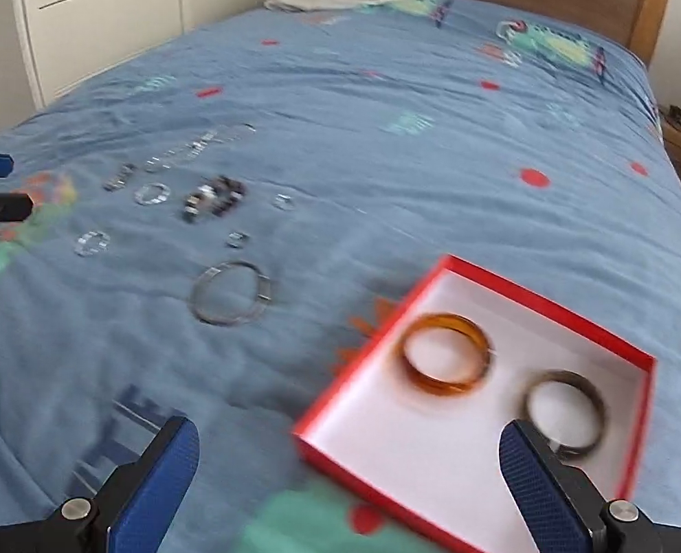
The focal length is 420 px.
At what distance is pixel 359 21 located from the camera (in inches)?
45.66

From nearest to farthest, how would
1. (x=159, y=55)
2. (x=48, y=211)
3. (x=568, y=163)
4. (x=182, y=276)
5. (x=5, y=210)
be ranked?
(x=5, y=210) → (x=182, y=276) → (x=48, y=211) → (x=568, y=163) → (x=159, y=55)

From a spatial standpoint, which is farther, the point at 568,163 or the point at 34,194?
the point at 568,163

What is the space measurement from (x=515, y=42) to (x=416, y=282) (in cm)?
116.4

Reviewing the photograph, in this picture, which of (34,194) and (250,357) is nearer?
(250,357)

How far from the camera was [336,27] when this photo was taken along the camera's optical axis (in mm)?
1078

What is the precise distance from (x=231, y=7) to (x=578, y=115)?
1.640 metres

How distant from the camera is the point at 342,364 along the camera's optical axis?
1.001ft

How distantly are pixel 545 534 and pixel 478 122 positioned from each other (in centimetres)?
66.9

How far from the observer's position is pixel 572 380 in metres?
0.287

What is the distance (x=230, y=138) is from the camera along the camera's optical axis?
21.25 inches

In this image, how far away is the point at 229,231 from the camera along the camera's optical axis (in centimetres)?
40.4

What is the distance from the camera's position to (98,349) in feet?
1.012

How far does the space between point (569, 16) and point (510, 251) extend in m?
1.537

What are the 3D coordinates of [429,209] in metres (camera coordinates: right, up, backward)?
(0.094, 0.072, -0.443)

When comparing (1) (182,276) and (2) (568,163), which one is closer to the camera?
(1) (182,276)

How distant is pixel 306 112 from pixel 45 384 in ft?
1.643

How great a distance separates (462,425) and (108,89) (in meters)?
0.905

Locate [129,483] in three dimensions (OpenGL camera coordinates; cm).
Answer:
(-4.4, -4.2, -7.3)

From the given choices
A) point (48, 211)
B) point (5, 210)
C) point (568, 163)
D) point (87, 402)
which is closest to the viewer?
point (5, 210)

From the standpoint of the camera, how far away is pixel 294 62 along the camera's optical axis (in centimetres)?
79.8

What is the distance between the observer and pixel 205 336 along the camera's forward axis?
12.53 inches

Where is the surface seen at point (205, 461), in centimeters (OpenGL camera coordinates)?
(-9.0, -12.0, -24.9)
